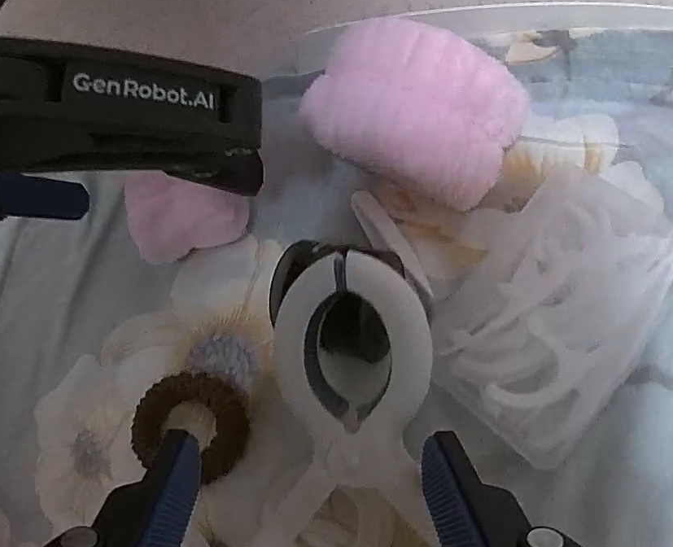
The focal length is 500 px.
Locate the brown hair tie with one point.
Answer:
[191, 424]

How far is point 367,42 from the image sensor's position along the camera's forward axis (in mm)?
153

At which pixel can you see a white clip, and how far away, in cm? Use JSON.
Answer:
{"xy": [350, 347], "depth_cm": 13.4}

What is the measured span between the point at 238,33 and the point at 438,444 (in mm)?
179

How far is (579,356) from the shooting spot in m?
0.128

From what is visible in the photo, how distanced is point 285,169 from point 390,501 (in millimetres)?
134

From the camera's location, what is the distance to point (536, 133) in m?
0.160

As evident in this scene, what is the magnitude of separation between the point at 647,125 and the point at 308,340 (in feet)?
0.442

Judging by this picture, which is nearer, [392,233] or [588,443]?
[588,443]

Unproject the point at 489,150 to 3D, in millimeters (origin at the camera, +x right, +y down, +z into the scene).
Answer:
(50, -40, 154)

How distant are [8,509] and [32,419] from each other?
0.050 meters

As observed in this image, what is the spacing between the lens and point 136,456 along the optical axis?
0.166 metres

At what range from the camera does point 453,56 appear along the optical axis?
145 millimetres

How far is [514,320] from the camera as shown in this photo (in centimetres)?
13.9

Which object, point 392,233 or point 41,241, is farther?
point 41,241

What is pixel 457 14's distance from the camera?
163 mm

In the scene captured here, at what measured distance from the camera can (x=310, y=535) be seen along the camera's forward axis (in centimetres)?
13.6

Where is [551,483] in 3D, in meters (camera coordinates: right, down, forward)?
(0.058, 0.055, 0.117)
